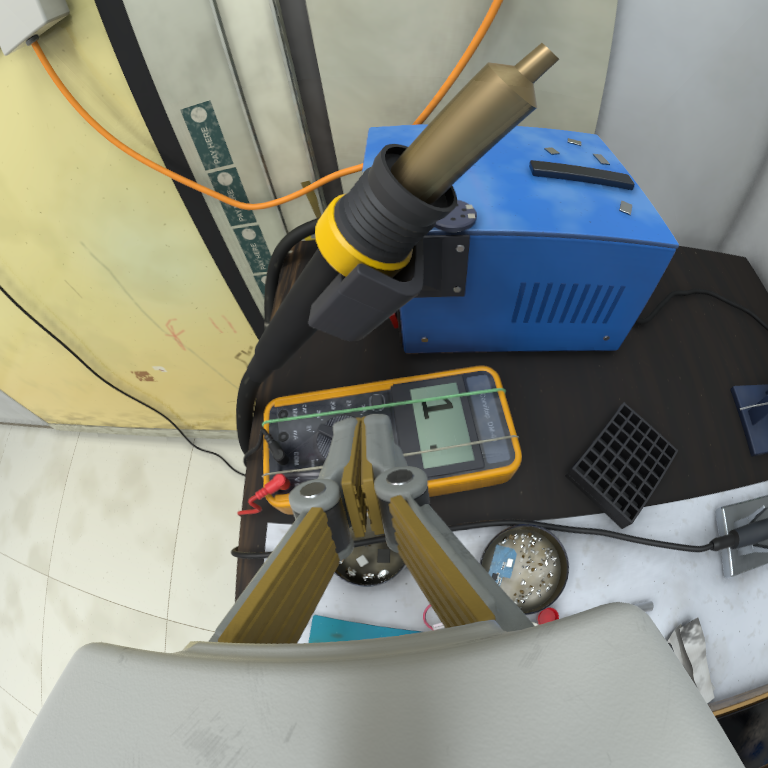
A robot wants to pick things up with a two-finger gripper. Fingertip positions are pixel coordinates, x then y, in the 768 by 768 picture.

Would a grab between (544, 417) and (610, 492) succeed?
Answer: No

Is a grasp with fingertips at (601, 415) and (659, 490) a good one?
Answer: Yes

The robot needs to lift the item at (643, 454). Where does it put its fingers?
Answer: [[584, 430], [658, 499]]

